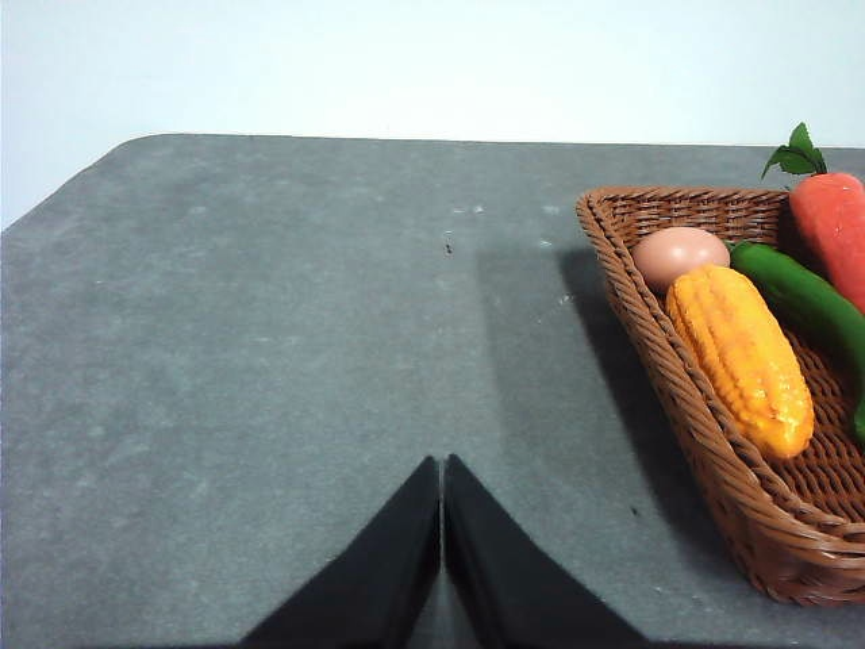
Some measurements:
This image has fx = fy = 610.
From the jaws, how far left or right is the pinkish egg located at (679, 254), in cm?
right by 14.6
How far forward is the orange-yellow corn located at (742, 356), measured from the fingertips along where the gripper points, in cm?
14.5
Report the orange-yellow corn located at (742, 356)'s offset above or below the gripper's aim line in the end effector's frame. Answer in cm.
down by 3.7
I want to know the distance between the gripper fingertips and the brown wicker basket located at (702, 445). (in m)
0.133
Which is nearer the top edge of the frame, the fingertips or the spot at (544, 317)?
the spot at (544, 317)
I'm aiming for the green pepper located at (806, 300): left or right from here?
right
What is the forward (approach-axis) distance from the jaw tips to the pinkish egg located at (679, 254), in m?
0.269
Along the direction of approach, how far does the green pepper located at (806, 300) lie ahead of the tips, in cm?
23.1
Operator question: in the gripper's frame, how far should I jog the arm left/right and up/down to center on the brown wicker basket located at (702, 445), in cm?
right by 9.1, down by 4.6
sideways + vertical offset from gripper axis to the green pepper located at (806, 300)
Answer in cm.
right by 20.7, down by 4.0
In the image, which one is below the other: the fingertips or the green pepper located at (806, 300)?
the fingertips
